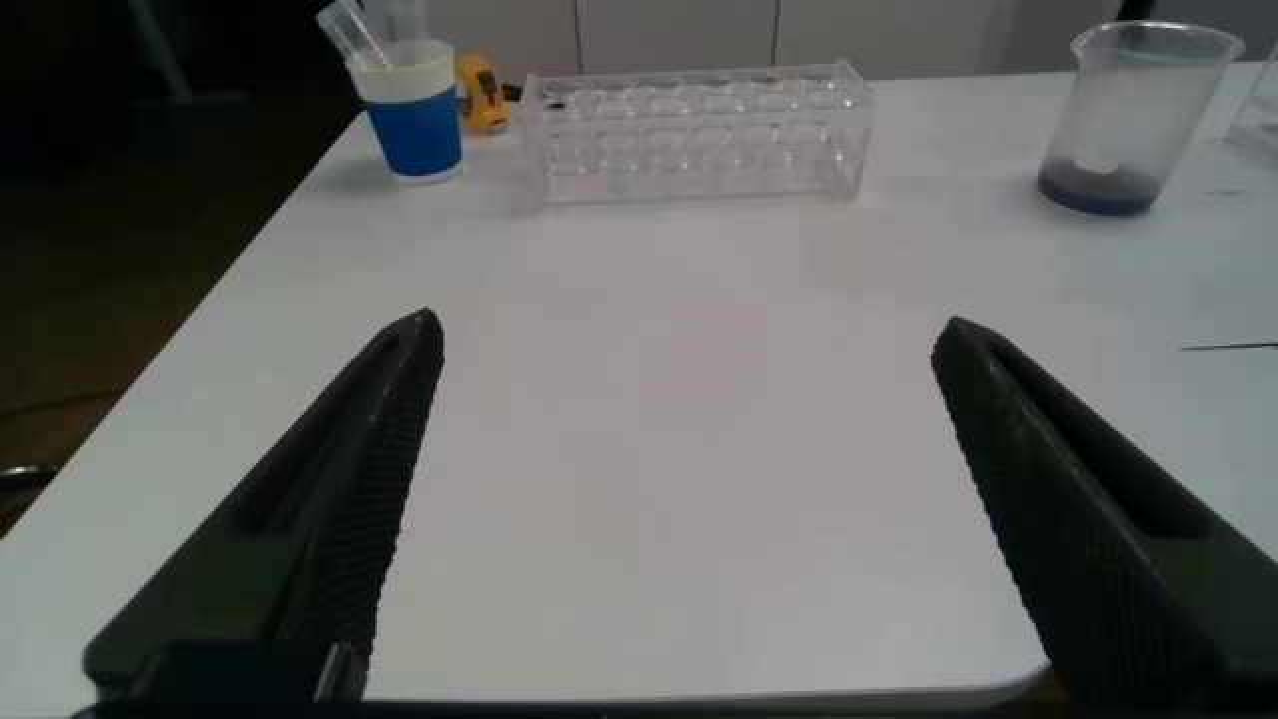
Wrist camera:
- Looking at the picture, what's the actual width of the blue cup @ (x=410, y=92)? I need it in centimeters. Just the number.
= 6.4
